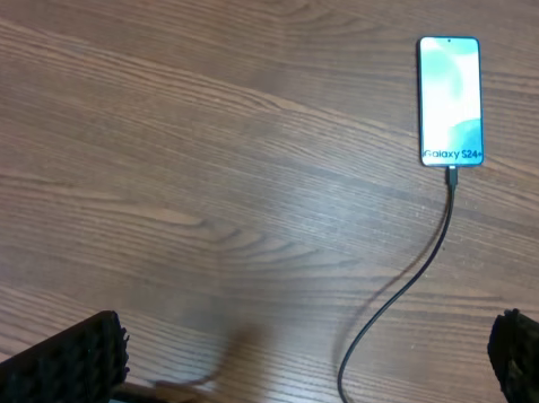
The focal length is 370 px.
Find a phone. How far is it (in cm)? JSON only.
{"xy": [450, 71], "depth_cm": 43.5}
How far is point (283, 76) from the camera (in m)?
0.431
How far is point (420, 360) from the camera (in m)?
0.421
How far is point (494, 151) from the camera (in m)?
0.442
